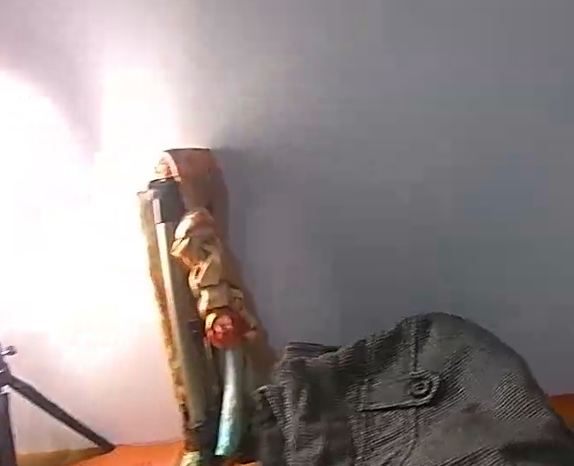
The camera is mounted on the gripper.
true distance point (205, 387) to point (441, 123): 0.332 m.
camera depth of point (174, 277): 0.472 m.
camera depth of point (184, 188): 0.467 m.
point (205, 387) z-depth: 0.491 m.
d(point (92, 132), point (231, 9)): 0.172 m.
